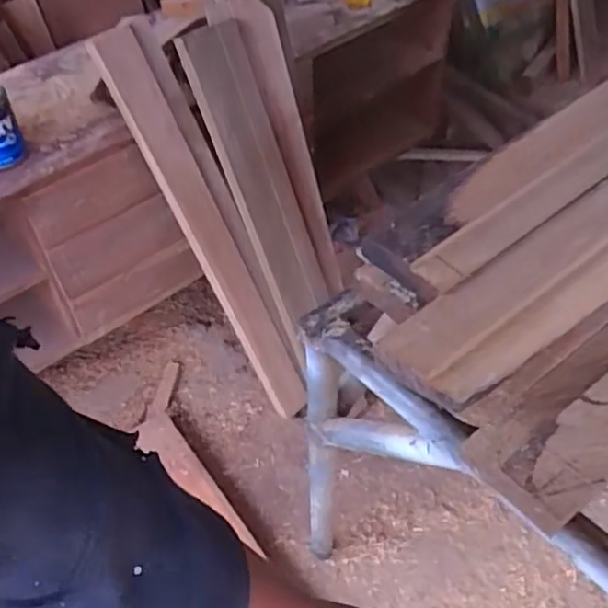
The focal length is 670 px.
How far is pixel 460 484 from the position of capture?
1.537 m

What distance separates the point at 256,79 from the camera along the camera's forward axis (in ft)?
4.182

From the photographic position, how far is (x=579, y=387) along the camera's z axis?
0.774 m

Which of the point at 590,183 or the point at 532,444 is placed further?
the point at 590,183

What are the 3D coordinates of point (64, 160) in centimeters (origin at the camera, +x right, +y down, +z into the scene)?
(-45.3, -27.1, 126.8)

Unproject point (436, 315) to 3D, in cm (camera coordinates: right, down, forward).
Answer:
(15.4, 1.3, 79.2)

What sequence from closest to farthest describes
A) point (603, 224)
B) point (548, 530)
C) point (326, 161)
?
point (548, 530), point (603, 224), point (326, 161)

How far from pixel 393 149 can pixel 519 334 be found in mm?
1218

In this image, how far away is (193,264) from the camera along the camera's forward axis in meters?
1.595

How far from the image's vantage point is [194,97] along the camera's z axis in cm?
133.8

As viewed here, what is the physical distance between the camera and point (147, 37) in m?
1.303

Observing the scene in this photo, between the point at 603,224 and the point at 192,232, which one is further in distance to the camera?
the point at 192,232

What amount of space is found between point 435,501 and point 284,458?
0.359m

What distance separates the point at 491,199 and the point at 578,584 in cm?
93.2

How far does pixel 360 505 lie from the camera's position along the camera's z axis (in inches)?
60.57

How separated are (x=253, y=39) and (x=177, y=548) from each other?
44.51 inches

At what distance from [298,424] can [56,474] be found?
145.8cm

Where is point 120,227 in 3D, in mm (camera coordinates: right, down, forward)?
(-390, -162, 1424)

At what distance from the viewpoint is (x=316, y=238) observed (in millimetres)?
1494

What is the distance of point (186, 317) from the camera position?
1.848 m

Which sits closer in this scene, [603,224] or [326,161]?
[603,224]

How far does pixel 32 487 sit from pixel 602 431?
0.661 m

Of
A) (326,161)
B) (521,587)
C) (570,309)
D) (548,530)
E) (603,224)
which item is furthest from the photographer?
(326,161)
